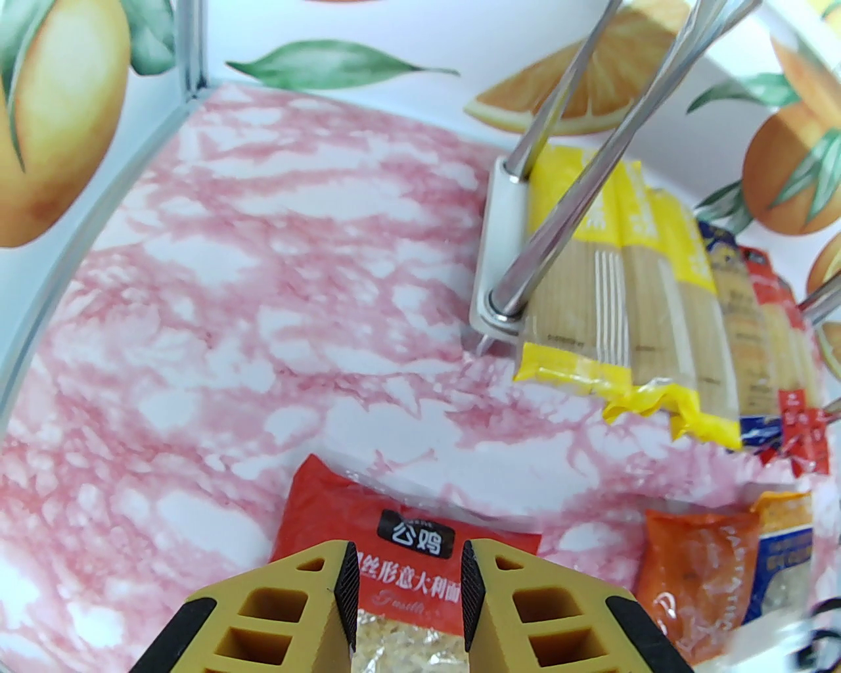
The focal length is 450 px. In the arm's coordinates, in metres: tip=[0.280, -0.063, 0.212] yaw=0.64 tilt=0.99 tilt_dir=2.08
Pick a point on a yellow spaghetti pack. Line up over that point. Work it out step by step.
Yellow spaghetti pack: pixel (717, 424)
Where the gripper would land: (327, 555)
Error right in the picture ≈ 0.284 m
Error up in the picture ≈ 0.067 m
Picture right, in the arm's axes = (cos(yaw), sin(yaw)) = (cos(0.64), sin(0.64)) = (0.802, 0.597)
Picture up, in the arm's axes = (-sin(yaw), cos(yaw)) = (-0.597, 0.802)
Move = error right × picture right + error up × picture up = 0.284 × (0.802, 0.597) + 0.067 × (-0.597, 0.802) = (0.188, 0.223) m
Goal = tip + move = (0.280, -0.063) + (0.188, 0.223) = (0.468, 0.160) m
Length of the move = √(0.188² + 0.223²) = 0.292 m
Lined up to begin with (within 0.02 m)? 0.292 ≥ 0.02, so no
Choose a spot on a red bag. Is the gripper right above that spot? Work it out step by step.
Red bag: pixel (410, 550)
Where the gripper would land: (327, 555)
Error right in the picture ≈ 0.047 m
Error up in the picture ≈ 0.003 m
Picture right, in the arm's axes = (cos(yaw), sin(yaw)) = (cos(0.64), sin(0.64)) = (0.802, 0.597)
Picture up, in the arm's axes = (-sin(yaw), cos(yaw)) = (-0.597, 0.802)
Move = error right × picture right + error up × picture up = 0.047 × (0.802, 0.597) + 0.003 × (-0.597, 0.802) = (0.036, 0.030) m
Goal = tip + move = (0.280, -0.063) + (0.036, 0.030) = (0.316, -0.033) m
Length of the move = √(0.036² + 0.030²) = 0.047 m
Lined up (within 0.02 m)? 0.047 ≥ 0.02, so no
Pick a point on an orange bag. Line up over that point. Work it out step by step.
Orange bag: pixel (699, 562)
Where the gripper would land: (327, 555)
Error right in the picture ≈ 0.294 m
Error up in the picture ≈ -0.043 m
Picture right, in the arm's axes = (cos(yaw), sin(yaw)) = (cos(0.64), sin(0.64)) = (0.802, 0.597)
Picture up, in the arm's axes = (-sin(yaw), cos(yaw)) = (-0.597, 0.802)
Move = error right × picture right + error up × picture up = 0.294 × (0.802, 0.597) + (-0.043) × (-0.597, 0.802) = (0.261, 0.141) m
Goal = tip + move = (0.280, -0.063) + (0.261, 0.141) = (0.541, 0.078) m
Length of the move = √(0.261² + 0.141²) = 0.297 m
Lined up to begin with (within 0.02 m)? 0.297 ≥ 0.02, so no
